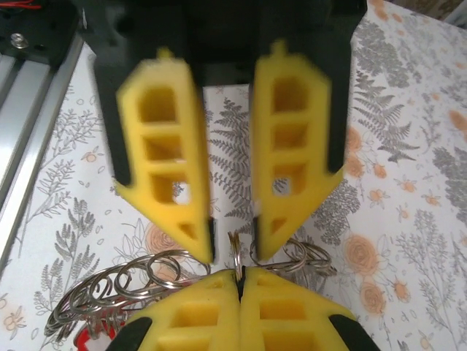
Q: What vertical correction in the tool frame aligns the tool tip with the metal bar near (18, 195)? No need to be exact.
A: down: 4 cm
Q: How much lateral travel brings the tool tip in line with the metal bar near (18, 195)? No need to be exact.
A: left: 17 cm
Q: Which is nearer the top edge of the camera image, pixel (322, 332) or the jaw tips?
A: the jaw tips
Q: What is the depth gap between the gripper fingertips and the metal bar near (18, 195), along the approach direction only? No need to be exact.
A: 13 cm
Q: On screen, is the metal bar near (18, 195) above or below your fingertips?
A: above
